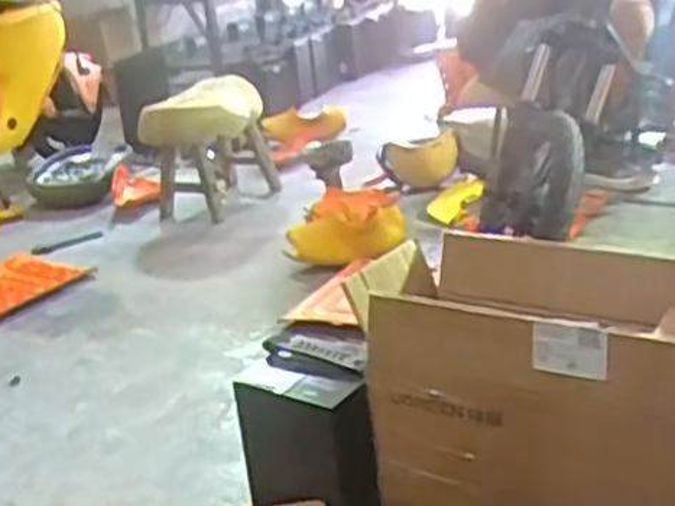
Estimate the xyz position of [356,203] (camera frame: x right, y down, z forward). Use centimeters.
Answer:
(3.7, -9.8, 180.6)

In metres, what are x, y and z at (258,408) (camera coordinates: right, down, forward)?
(-0.088, 0.171, 1.017)

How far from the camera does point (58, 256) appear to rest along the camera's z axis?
1697 millimetres

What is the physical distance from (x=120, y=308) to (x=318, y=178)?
18.45 inches

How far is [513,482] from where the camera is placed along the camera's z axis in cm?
95.2

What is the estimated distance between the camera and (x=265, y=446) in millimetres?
1035

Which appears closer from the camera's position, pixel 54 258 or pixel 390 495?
pixel 390 495

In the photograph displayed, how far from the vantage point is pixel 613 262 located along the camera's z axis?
930 millimetres

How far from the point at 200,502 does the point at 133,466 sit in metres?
0.124

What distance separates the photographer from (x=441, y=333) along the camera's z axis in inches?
35.30

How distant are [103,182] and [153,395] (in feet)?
1.794

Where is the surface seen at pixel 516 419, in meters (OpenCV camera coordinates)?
(0.176, 0.164, 0.911)

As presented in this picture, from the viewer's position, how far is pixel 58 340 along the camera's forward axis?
1539 mm

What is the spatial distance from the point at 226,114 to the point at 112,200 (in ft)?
0.954

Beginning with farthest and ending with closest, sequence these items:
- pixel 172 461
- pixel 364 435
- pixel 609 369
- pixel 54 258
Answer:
1. pixel 54 258
2. pixel 172 461
3. pixel 364 435
4. pixel 609 369

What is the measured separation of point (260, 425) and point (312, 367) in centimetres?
8.8

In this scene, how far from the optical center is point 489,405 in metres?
0.916

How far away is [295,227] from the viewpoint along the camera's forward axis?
192.6 cm

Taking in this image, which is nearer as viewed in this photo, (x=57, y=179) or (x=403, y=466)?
(x=403, y=466)

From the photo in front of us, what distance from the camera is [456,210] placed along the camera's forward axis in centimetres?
217.7

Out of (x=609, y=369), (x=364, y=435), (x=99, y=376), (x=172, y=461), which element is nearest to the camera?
(x=609, y=369)

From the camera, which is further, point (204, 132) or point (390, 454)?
point (204, 132)

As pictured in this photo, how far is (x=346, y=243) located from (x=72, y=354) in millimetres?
610
